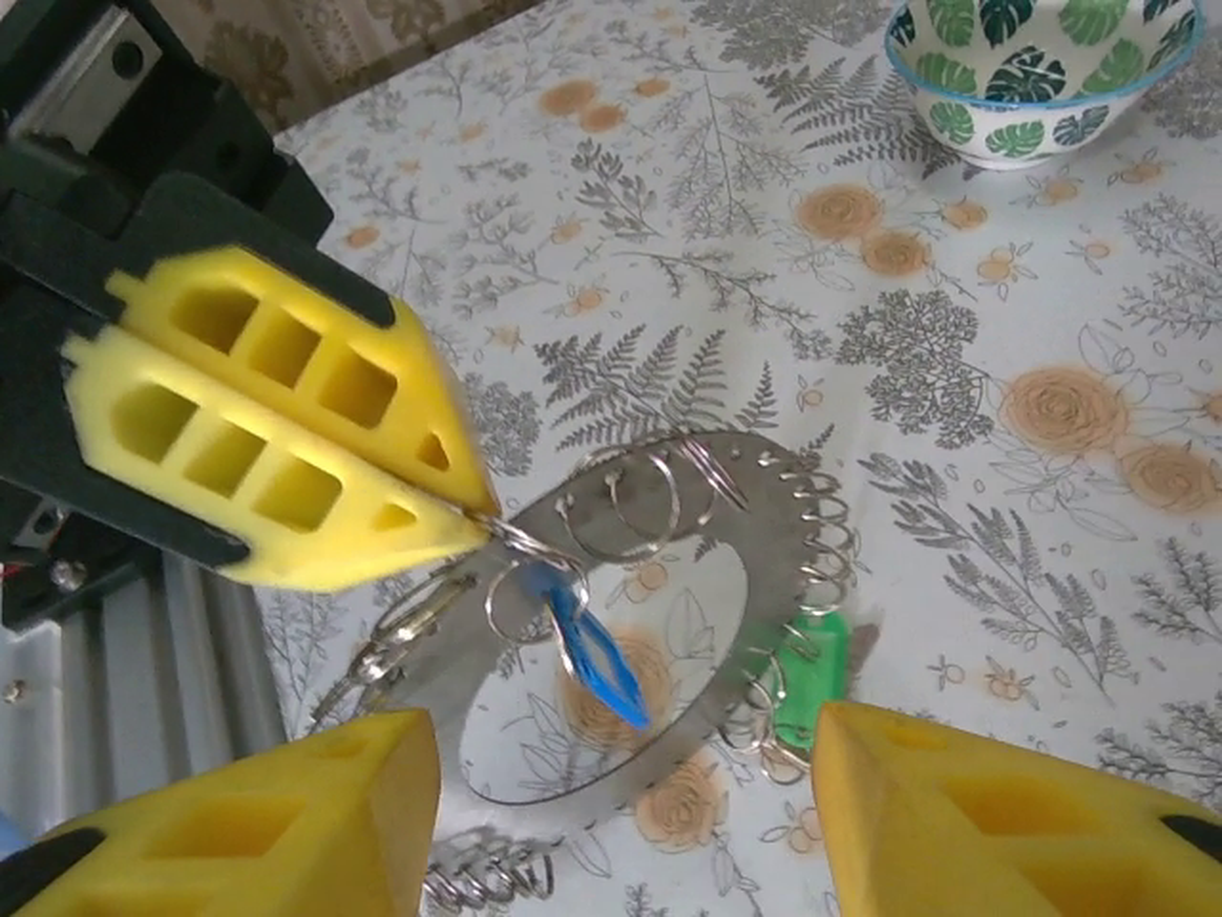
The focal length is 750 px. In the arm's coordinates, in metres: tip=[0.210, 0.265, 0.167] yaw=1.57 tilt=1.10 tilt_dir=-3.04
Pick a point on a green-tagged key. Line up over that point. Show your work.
Green-tagged key: pixel (820, 669)
Spot straight below the gripper: (738, 893)
Offset right in the picture ≈ 0.033 m
Offset up in the picture ≈ 0.059 m
Picture right, in the arm's axes = (cos(yaw), sin(yaw)) = (cos(1.57), sin(1.57)) = (0.001, 1.000)
Picture up, in the arm's axes = (-sin(yaw), cos(yaw)) = (-1.000, 0.001)
Move = offset right × picture right + offset up × picture up = 0.033 × (0.001, 1.000) + 0.059 × (-1.000, 0.001) = (-0.059, 0.033) m
Goal = tip + move = (0.210, 0.265) + (-0.059, 0.033) = (0.151, 0.298) m
Length of the move = √((-0.059)² + 0.033²) = 0.068 m
Lined up already (within 0.02 m)? 0.068 ≥ 0.02, so no
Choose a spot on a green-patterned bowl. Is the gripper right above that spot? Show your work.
Green-patterned bowl: pixel (1032, 65)
Spot straight below the gripper: (738, 893)
Offset right in the picture ≈ 0.191 m
Offset up in the picture ≈ 0.349 m
Picture right, in the arm's axes = (cos(yaw), sin(yaw)) = (cos(1.57), sin(1.57)) = (0.001, 1.000)
Picture up, in the arm's axes = (-sin(yaw), cos(yaw)) = (-1.000, 0.001)
Move = offset right × picture right + offset up × picture up = 0.191 × (0.001, 1.000) + 0.349 × (-1.000, 0.001) = (-0.349, 0.191) m
Goal = tip + move = (0.210, 0.265) + (-0.349, 0.191) = (-0.139, 0.456) m
Length of the move = √((-0.349)² + 0.191²) = 0.398 m
Lined up (within 0.02 m)? 0.398 ≥ 0.02, so no
